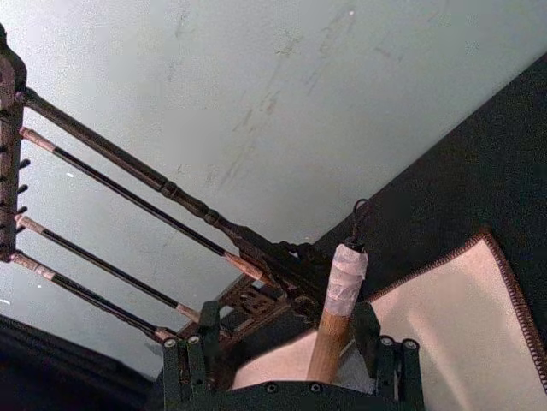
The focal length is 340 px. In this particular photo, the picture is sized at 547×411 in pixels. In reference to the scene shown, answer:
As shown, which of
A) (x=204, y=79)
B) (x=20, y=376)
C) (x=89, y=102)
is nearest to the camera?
(x=204, y=79)

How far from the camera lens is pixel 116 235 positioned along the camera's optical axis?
1.970 ft

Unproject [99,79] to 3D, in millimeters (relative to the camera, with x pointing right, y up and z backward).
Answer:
(-208, 153, -403)

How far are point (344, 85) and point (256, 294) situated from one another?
231mm

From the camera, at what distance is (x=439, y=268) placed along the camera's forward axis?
0.837 feet

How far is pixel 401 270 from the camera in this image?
0.297 m

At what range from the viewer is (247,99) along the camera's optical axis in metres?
0.381

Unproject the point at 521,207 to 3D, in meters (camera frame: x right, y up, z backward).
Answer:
(0.169, -0.001, -0.225)

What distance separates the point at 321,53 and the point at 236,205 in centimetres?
24.0

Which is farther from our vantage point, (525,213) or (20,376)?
(20,376)

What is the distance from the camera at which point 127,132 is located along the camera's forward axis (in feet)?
1.462

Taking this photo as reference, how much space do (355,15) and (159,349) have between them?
889 mm

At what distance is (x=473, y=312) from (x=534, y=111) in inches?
6.64

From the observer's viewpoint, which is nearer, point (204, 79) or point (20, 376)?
point (204, 79)

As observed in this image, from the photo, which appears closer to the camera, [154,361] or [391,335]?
[391,335]

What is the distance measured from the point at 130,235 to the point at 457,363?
21.02 inches

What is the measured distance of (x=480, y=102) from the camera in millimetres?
330

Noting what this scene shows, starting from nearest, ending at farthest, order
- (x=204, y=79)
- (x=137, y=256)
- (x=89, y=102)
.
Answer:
(x=204, y=79)
(x=89, y=102)
(x=137, y=256)

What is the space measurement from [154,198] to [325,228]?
0.264 meters

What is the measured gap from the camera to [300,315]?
277 millimetres

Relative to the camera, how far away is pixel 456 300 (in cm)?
22.7

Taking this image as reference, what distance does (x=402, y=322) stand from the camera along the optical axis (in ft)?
0.848

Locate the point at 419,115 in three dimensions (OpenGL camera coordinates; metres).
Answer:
(0.155, 0.095, -0.351)
